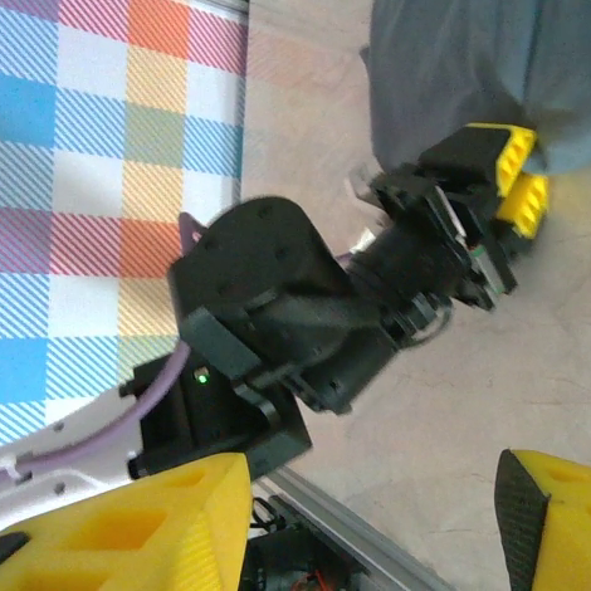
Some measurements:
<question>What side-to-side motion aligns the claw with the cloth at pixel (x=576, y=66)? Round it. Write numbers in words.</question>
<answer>right five inches</answer>
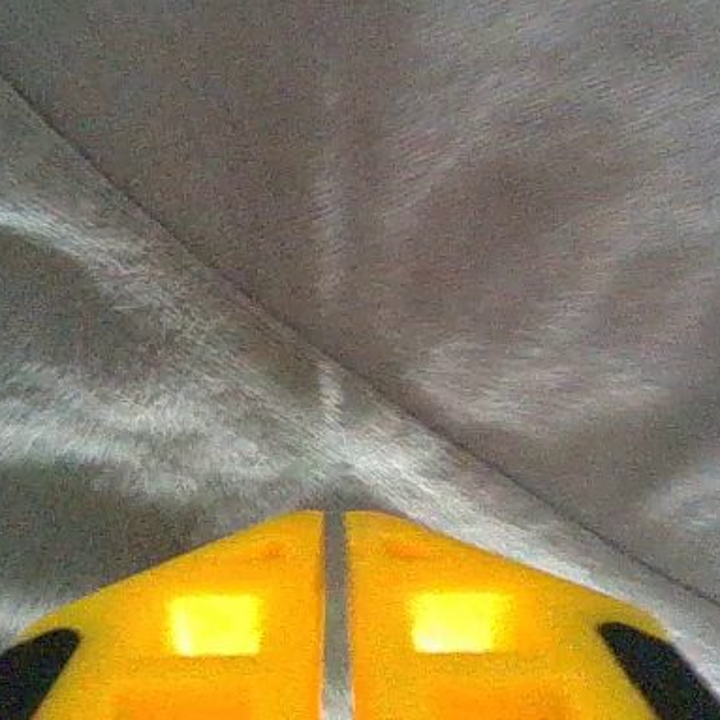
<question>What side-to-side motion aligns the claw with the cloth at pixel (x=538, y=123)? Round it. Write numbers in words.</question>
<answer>right one inch</answer>
